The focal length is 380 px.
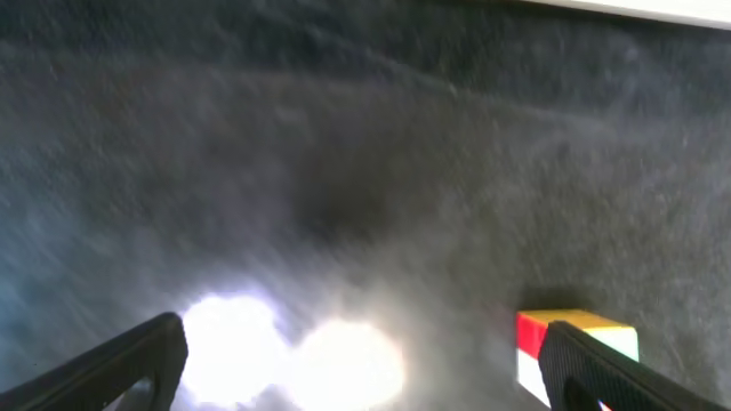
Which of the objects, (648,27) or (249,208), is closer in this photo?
(249,208)

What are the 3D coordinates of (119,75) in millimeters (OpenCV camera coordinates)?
(-162, -88, 246)

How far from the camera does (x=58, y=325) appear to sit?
231 millimetres

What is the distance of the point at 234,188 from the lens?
250mm

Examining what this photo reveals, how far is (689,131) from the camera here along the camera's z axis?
11.60 inches

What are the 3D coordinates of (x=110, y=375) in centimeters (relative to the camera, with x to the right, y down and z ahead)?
(-4.7, 3.1, 6.9)

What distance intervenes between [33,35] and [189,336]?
219 millimetres

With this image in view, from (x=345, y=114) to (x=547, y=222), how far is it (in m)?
0.17

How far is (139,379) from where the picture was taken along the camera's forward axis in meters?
0.08

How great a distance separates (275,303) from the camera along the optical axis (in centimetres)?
24.8

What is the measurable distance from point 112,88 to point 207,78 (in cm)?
6.1

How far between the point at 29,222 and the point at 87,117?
0.07m

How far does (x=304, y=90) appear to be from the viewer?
26.0 centimetres

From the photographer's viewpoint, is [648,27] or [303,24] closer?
[303,24]

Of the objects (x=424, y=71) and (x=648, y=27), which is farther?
(x=648, y=27)

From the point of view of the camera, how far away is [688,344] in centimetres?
28.1

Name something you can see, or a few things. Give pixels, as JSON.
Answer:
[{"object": "colour cube", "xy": [571, 316]}]

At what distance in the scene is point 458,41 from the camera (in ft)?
0.91
